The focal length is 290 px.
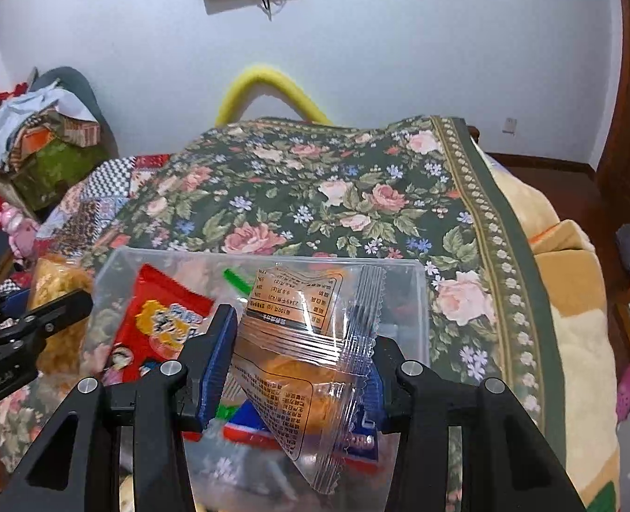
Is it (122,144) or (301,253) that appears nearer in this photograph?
(301,253)

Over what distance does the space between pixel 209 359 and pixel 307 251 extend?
0.661 feet

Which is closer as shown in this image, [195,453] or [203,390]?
[203,390]

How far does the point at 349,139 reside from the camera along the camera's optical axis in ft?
1.742

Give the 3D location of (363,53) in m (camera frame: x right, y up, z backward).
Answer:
(0.227, 0.846, -0.989)

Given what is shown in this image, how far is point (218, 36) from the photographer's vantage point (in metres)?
0.912

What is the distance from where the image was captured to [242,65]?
1.026m

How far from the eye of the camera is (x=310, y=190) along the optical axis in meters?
0.349

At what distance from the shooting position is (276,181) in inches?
14.34

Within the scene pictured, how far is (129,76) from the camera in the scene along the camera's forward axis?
38.80 inches

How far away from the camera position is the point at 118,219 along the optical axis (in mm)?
397

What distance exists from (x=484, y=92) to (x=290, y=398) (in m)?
1.532

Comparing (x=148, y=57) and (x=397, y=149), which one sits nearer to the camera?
(x=397, y=149)

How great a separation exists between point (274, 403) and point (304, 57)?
127.3 centimetres

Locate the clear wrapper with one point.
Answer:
[297,354]

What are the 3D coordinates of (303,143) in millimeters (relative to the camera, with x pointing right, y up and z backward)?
(-19, 214, -520)

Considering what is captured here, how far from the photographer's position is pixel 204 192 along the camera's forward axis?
33.7 centimetres

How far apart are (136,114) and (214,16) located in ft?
2.150
